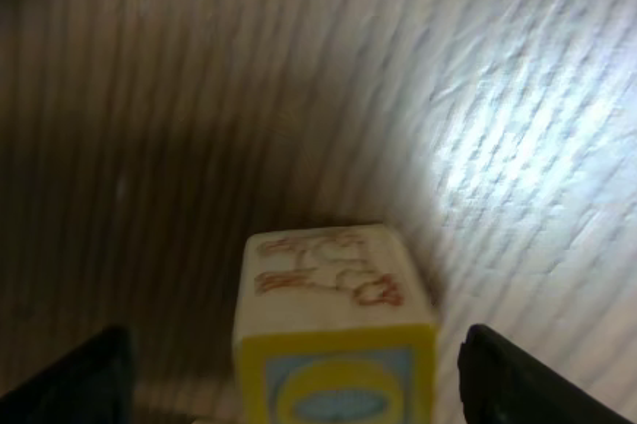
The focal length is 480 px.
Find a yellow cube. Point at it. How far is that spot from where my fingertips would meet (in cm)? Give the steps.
Where the fingertips would meet: at (288, 354), depth ≈ 9.5 cm
Yellow cube: at (336, 318), depth ≈ 7.2 cm
Forward = object depth − fingertip depth = 7.2 − 9.5 = -2.3 cm
Right of the fingertips ≈ 0.8 cm
Down from the fingertips ≈ -1.4 cm
Straight-line distance = √(forward² + right² + down²) = √((-2.3)² + 0.8² + (-1.4)²) = 2.8 cm
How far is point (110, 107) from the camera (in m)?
0.086
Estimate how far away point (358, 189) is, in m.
0.092
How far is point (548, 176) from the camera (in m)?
0.092
